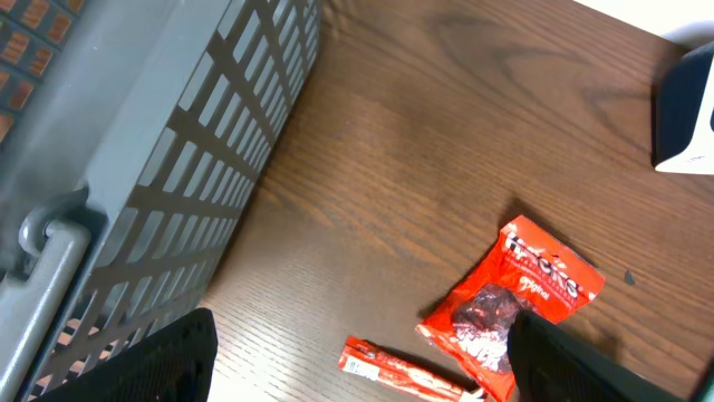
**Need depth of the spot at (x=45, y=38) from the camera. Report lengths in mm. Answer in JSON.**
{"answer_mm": 339}

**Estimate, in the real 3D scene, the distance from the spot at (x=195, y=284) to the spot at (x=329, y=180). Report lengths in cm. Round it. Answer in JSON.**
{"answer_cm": 16}

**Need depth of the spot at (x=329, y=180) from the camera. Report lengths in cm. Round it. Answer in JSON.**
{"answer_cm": 39}

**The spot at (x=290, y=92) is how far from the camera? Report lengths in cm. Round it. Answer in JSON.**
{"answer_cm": 32}

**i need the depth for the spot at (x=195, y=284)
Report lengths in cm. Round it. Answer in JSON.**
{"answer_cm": 29}

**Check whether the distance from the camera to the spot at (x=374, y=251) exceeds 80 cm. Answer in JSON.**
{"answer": false}

